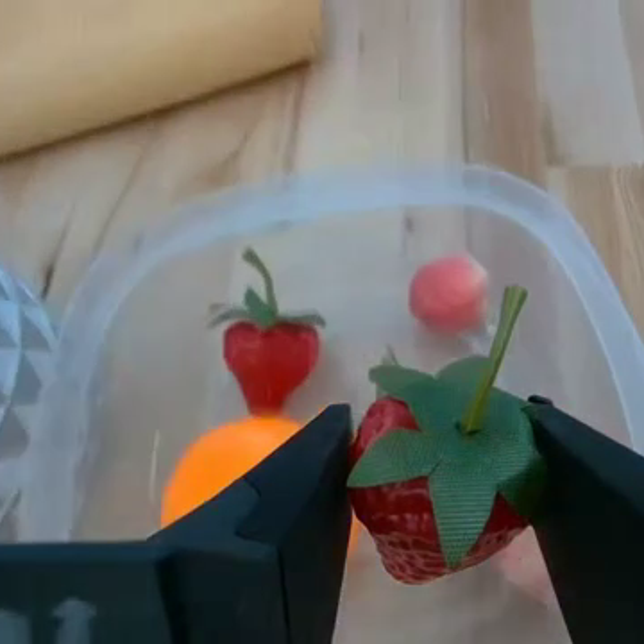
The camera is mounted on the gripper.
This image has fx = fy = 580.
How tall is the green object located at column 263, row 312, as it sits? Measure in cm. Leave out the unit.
4
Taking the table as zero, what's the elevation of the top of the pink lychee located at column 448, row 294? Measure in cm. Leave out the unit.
3
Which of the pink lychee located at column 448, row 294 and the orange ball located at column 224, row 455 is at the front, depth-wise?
orange ball
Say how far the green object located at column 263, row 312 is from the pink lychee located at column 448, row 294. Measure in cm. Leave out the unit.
6
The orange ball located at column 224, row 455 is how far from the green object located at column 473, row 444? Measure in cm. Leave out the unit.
9
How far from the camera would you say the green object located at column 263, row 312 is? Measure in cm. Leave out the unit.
19
